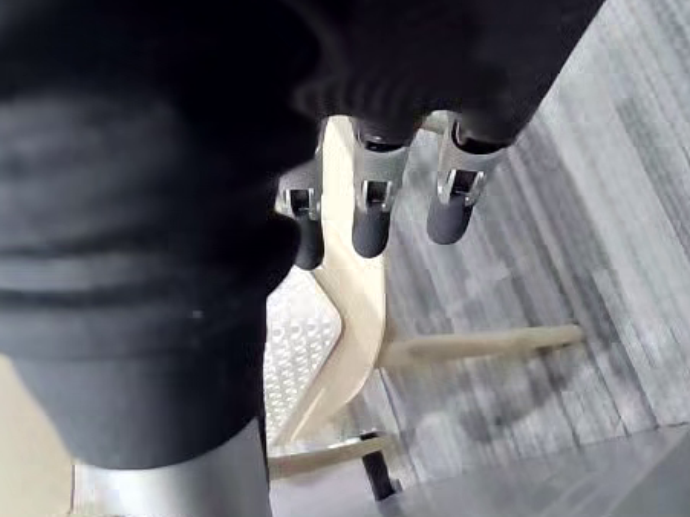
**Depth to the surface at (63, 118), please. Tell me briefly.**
Depth: 1.7 in.

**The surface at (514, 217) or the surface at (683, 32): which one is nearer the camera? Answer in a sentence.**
The surface at (683, 32) is in front.

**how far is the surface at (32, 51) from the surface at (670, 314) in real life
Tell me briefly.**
Looks like 26.2 in.

